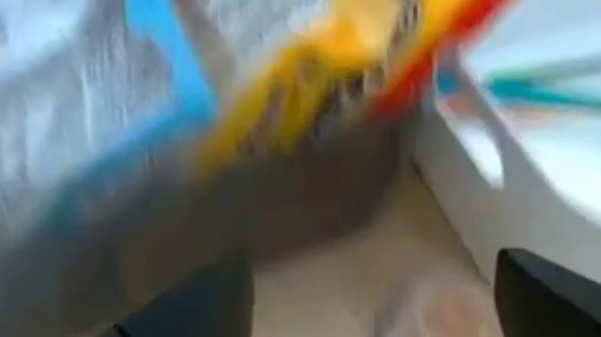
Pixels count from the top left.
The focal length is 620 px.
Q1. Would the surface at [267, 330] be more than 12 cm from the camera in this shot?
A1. Yes.

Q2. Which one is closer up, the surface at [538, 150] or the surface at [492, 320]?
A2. The surface at [492, 320], by the look of it.

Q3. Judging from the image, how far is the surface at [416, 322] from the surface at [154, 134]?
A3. My estimate is 8.4 cm.

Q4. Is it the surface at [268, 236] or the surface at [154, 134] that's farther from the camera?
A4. Probably the surface at [268, 236].

